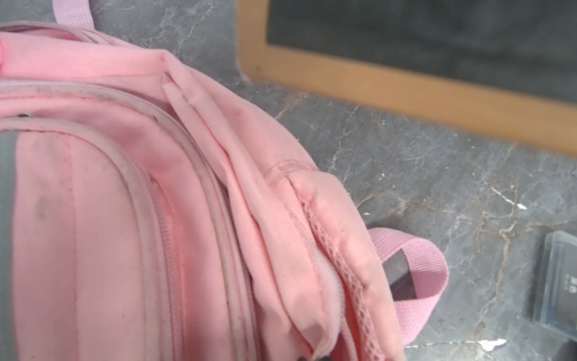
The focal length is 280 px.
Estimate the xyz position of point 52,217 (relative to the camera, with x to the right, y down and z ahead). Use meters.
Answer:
(-0.089, 0.014, 0.114)

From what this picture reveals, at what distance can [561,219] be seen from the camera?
16.5cm

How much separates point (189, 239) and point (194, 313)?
0.027 meters

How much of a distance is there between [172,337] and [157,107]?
0.093m

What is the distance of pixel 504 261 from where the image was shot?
15.8cm

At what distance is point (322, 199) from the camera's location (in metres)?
0.111

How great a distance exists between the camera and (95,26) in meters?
0.236

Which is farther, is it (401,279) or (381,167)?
(381,167)

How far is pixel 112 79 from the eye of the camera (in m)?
0.155

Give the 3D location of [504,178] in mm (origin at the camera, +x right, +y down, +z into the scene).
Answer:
(147, -1, 176)

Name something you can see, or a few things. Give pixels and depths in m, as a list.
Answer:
- student bag [91, 215]: 0.113 m

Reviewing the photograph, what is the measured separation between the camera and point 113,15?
23.8cm

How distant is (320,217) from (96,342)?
89mm

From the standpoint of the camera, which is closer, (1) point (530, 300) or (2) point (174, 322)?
(2) point (174, 322)

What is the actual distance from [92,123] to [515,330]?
0.803 feet

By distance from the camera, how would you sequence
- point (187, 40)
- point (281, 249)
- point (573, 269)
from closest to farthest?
point (281, 249), point (573, 269), point (187, 40)

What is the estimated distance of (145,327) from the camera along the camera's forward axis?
0.319 ft

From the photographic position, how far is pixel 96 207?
11.4 centimetres
